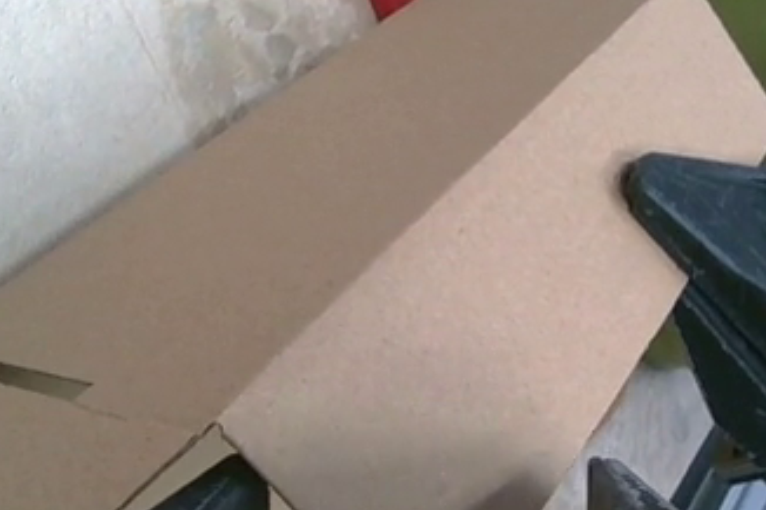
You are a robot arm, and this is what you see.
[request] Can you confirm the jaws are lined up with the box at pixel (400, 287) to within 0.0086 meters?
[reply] no
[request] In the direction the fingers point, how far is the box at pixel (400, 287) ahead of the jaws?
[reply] Around 0.025 meters to go.
